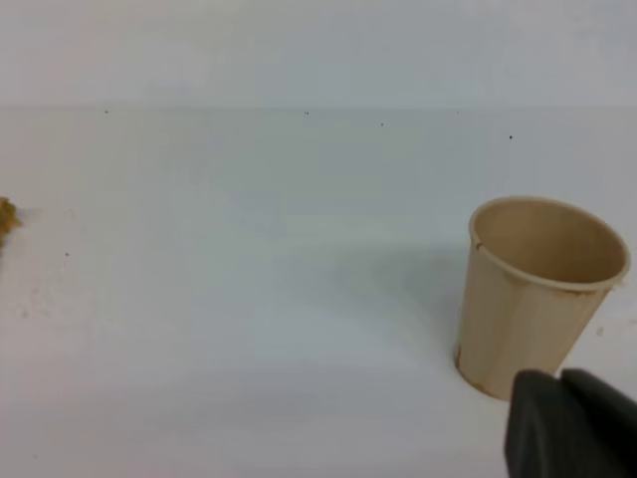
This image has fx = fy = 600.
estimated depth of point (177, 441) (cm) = 29.2
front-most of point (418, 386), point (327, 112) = point (418, 386)
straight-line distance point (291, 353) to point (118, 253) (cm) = 14.2
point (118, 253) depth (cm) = 40.0
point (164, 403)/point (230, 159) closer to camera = point (164, 403)
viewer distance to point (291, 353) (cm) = 33.9
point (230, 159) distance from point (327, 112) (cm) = 12.6
